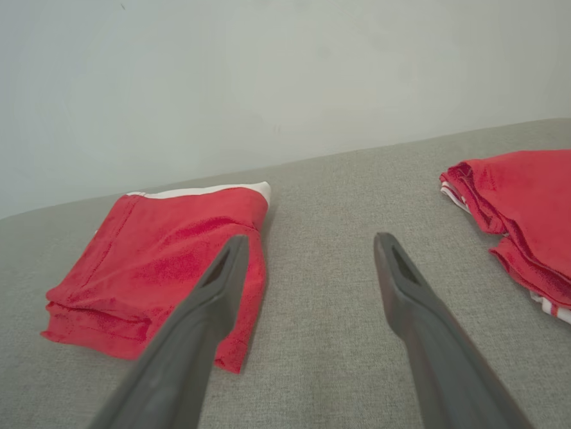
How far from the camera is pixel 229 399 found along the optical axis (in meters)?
0.197

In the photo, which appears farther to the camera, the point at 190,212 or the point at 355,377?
the point at 190,212

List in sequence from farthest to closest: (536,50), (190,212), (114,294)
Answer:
(536,50) > (190,212) > (114,294)

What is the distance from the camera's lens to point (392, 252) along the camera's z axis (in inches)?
3.79

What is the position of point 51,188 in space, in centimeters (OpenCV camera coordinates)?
(-51.1, -5.7, 74.8)

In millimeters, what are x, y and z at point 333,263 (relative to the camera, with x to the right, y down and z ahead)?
(40, 41, 260)

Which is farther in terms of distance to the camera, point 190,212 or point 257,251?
point 190,212

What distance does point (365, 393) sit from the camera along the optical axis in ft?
0.572

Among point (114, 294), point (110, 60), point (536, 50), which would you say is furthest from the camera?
point (110, 60)

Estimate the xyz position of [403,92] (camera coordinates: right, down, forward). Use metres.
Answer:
(0.206, -0.213, 0.542)

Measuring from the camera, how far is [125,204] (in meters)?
0.333

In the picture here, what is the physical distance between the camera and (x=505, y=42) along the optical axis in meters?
0.474

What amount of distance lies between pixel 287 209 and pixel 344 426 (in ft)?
0.720

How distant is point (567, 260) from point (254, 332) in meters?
0.210

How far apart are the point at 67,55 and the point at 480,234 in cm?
69.8

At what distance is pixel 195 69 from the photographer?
572mm

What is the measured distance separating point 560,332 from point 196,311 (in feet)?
0.695

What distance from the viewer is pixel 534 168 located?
0.800 feet

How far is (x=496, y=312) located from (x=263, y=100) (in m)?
0.512

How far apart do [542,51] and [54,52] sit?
0.818 metres

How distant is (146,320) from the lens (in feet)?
0.738

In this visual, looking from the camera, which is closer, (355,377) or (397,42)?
(355,377)

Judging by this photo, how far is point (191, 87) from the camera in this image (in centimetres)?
59.0
